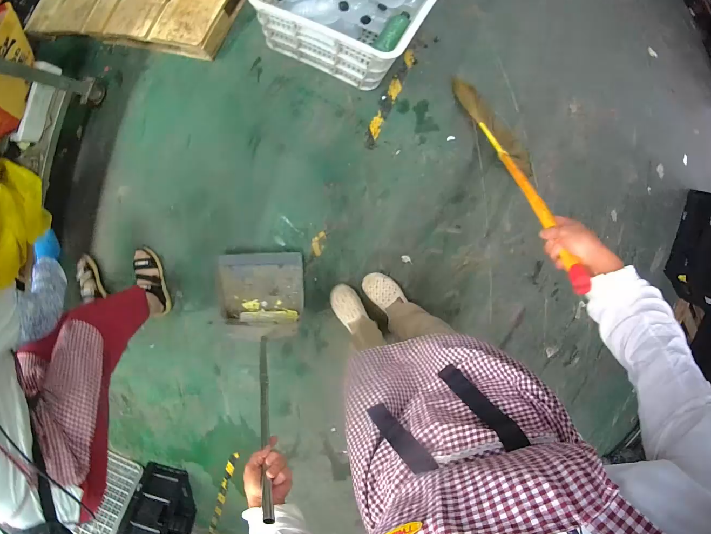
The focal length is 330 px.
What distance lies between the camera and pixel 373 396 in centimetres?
56.0

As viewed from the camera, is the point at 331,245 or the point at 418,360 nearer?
the point at 418,360

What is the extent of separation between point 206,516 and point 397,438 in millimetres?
1456

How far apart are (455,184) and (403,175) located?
6.76 inches

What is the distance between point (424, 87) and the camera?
92.3 centimetres

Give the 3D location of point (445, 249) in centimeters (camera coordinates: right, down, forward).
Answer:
(29.9, -5.9, 107.7)

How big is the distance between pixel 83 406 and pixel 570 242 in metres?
0.85

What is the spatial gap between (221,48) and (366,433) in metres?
1.10

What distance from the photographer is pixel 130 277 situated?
91.5 centimetres

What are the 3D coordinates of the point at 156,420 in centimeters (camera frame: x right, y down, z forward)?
(-80.9, 62.1, 107.2)

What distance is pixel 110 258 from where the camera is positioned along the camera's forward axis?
0.88m

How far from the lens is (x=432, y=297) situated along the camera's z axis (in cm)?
111.2

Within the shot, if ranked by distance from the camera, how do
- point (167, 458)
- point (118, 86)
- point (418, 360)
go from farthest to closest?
point (167, 458)
point (118, 86)
point (418, 360)

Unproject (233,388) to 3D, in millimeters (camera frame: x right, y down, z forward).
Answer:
(-433, 430, 1075)

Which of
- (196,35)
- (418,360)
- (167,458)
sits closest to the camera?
(418,360)

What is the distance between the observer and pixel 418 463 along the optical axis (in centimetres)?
36.3

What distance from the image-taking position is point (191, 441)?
3.599 ft

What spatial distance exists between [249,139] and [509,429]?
0.95 metres

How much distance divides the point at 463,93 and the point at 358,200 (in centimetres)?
48.6

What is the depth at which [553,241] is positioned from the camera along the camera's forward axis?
0.43m

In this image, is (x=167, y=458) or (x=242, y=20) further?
(x=167, y=458)

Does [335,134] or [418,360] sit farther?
[335,134]

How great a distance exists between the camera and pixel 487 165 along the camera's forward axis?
102.0 centimetres
